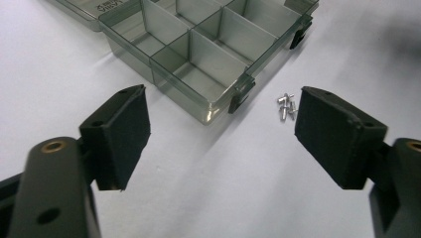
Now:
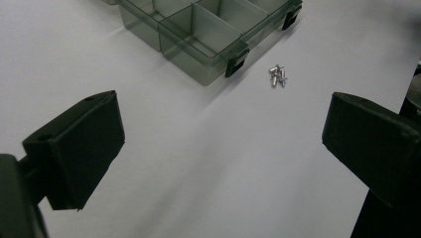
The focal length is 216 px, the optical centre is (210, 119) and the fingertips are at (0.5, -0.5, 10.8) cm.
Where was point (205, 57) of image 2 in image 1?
[204, 100]
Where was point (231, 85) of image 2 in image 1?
[235, 122]
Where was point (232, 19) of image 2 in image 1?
[234, 39]
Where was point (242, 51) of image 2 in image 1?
[248, 85]
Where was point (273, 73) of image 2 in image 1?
[281, 104]
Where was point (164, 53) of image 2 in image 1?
[158, 85]
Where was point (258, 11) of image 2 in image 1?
[265, 35]
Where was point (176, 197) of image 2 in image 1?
out of view
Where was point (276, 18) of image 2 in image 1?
[284, 40]
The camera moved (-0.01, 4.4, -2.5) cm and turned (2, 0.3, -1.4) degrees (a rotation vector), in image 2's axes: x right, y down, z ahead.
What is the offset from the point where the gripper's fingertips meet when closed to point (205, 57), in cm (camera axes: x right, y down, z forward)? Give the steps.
In image 1: (204, 100)
Lens distortion: small
Without the rotation = (204, 100) rotated by (-2, -0.3, 1.4) degrees = (203, 107)
Parallax in y = 107 - 57 = 50 px
Pixels from centre = 107 - 119 = -12 px
Depth = (focal length · move down - pixels from centre · move ahead) / parallax = (216 · 4.4 - (-12) · (-2.5)) / 50 = (950.4 - 30) / 50 = 920.4 / 50 = 18.4 cm
Right of the camera = (x - centre x) · depth / focal length = (205 - 210) · 18.4 / 216 = -0.4 cm
Down from the camera = (y - centre y) · depth / focal length = (57 - 119) · 18.4 / 216 = -5.3 cm
From the fingertips = (right, down, depth) - fingertips = (-0.4, -5.3, 18.4) - (0.5, -0.5, 10.8) = (-0.9, -4.8, 7.6) cm
Between the fingers? no
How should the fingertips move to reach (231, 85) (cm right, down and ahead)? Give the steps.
In image 1: (235, 122)
Lens distortion: small
Without the rotation = (235, 122) rotated by (-2, -0.3, 1.4) degrees = (234, 130)
Parallax in y = 130 - 85 = 45 px
Pixels from centre = 130 - 119 = 11 px
Depth = (focal length · move down - pixels from centre · move ahead) / parallax = (216 · 4.4 - 11 · (-2.5)) / 45 = (950.4 - (-27.5)) / 45 = 977.9 / 45 = 21.7 cm
Right of the camera = (x - centre x) · depth / focal length = (231 - 210) · 21.7 / 216 = 2.1 cm
Down from the camera = (y - centre y) · depth / focal length = (85 - 119) · 21.7 / 216 = -3.4 cm
From the fingertips = (right, down, depth) - fingertips = (2.1, -3.4, 21.7) - (0.5, -0.5, 10.8) = (1.6, -2.9, 10.9) cm
Between the fingers? no
